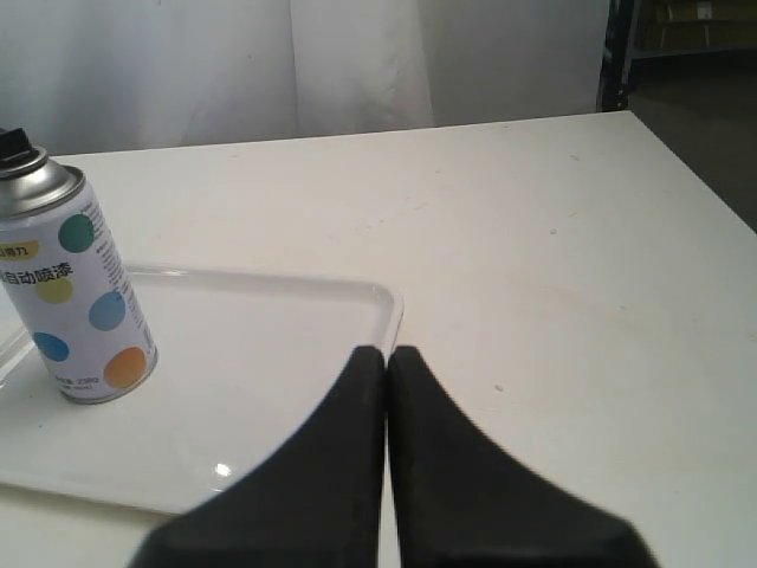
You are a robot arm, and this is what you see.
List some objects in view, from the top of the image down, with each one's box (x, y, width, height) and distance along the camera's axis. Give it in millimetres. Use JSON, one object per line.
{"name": "spray paint can", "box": [0, 129, 157, 275], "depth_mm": 308}
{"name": "white tray", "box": [0, 267, 402, 247], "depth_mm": 385}

